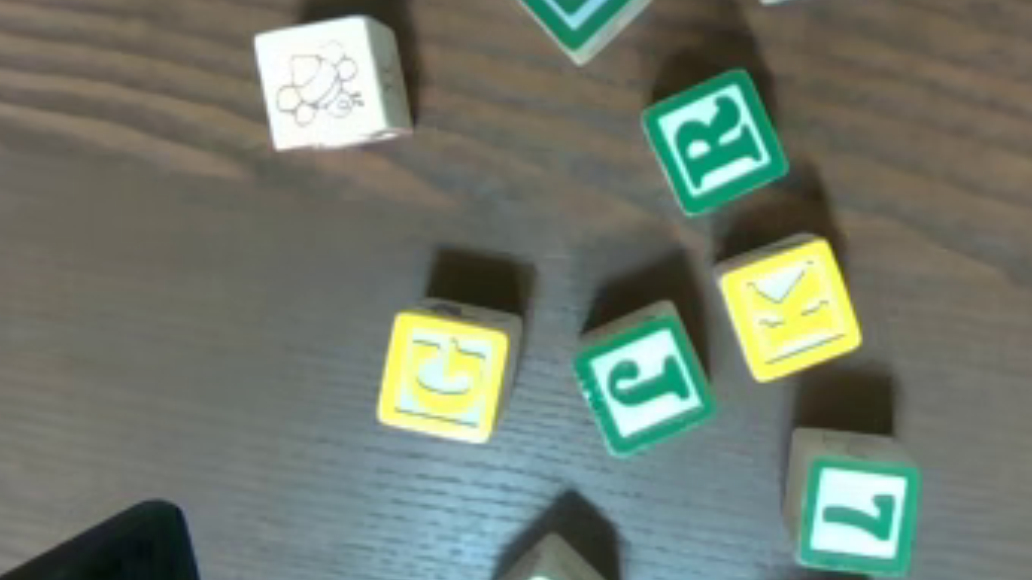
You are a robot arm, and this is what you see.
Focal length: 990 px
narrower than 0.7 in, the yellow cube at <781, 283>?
no

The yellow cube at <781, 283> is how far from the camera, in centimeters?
25.6

